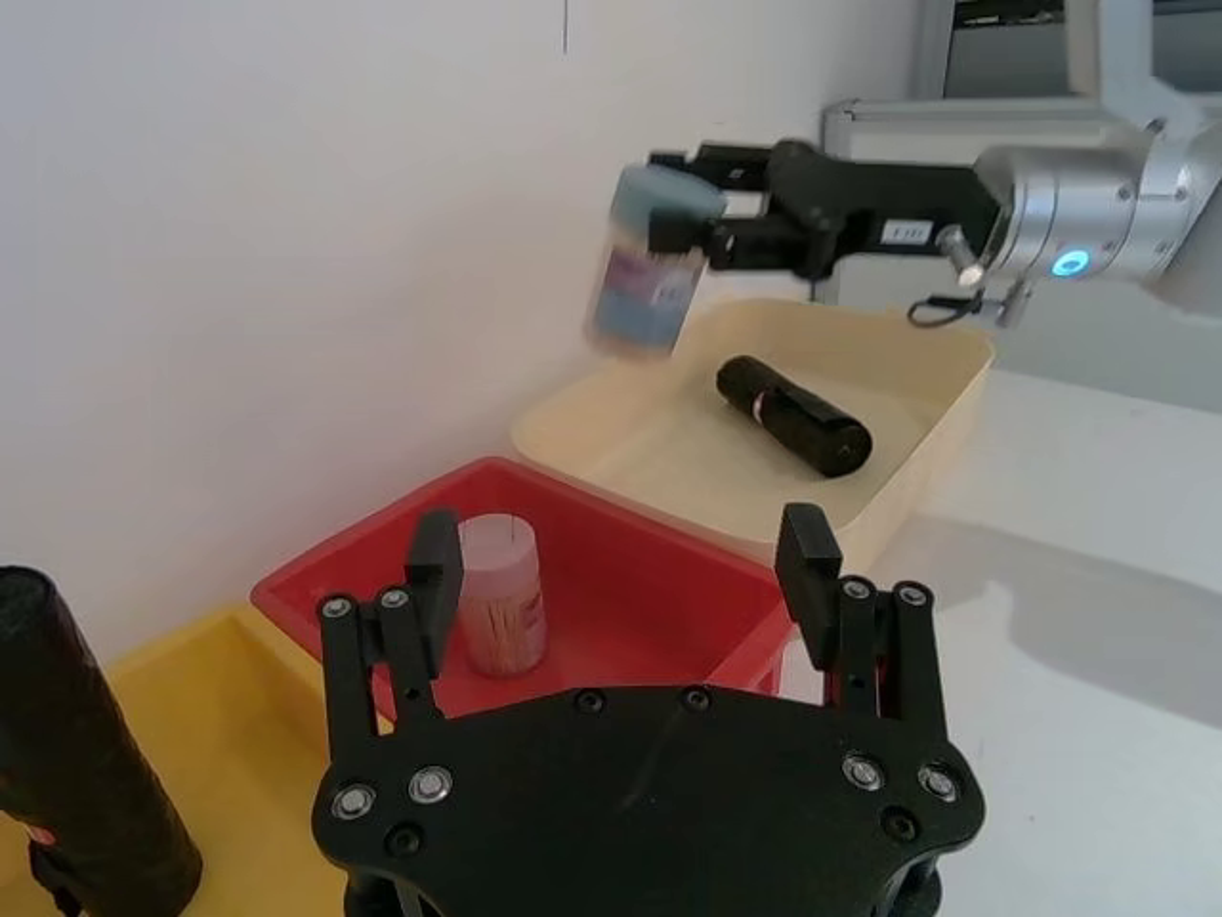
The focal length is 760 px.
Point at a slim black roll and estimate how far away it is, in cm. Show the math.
Pixel: (793, 415)
Edge pixels: (776, 441), (808, 390)
Apparent size = √((808 - 776)² + (441 - 390)²) = 60 px
True size ≈ 4.9 cm
Depth = focal length × true size / apparent size = 760 × 4.9 / 60 = 62.1 cm
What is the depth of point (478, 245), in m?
0.517
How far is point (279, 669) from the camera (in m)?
0.362
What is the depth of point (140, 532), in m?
0.384
